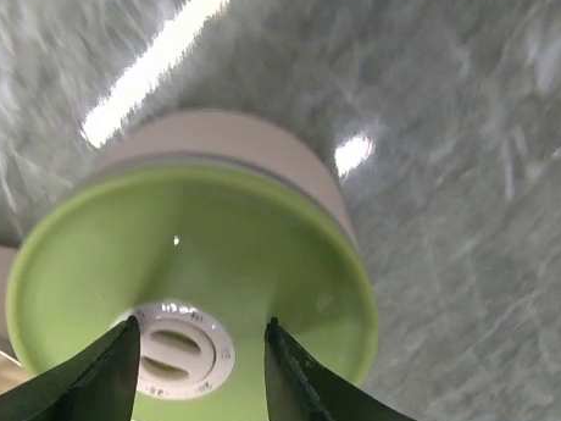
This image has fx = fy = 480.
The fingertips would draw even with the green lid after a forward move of 0.4 inches.
